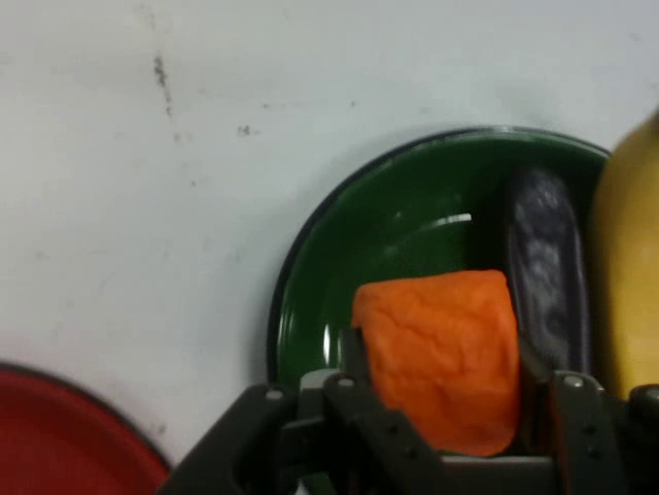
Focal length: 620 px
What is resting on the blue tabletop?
The surface is white, not blue; dishes rest on it.
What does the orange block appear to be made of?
It appears to be made of a soft, clay-like material.
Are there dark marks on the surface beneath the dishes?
Yes, several dark marks are visible on the surface.
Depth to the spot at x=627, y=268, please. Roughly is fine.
26cm.
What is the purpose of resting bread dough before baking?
To let it rise and relax.
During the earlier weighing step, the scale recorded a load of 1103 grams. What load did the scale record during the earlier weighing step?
The scale recorded a load of 1103 grams.
